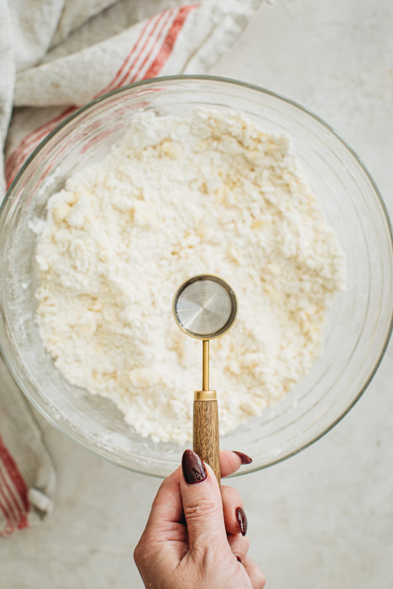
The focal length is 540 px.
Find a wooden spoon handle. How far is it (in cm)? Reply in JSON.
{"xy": [207, 433], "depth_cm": 32.5}
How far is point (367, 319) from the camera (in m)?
0.438
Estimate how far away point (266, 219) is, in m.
0.413
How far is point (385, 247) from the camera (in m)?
0.423
